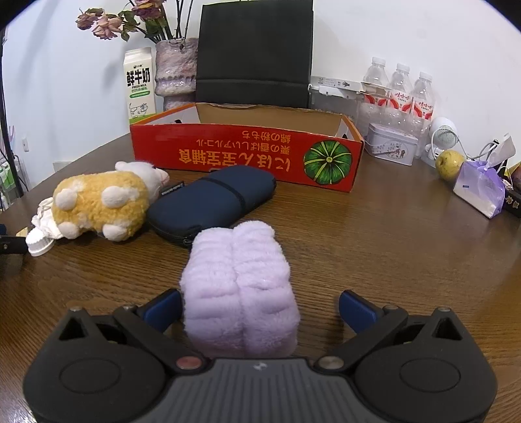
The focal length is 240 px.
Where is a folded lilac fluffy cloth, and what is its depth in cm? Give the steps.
Location: (241, 293)
Edges: (182, 295), (291, 287)
Apparent span = sqrt((291 - 182)^2 + (295 - 287)^2) = 109 px
True span ≈ 5.6 cm
Distance from the camera = focal length * true span / apparent span = 240 * 5.6 / 109 = 12.3 cm
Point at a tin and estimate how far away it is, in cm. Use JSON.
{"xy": [392, 143], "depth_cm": 41.4}
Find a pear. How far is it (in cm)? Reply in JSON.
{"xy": [451, 164], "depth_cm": 35.6}
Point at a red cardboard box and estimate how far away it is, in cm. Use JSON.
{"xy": [247, 153], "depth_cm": 29.2}
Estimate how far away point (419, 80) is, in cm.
39.5
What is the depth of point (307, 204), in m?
0.27
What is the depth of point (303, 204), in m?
0.27
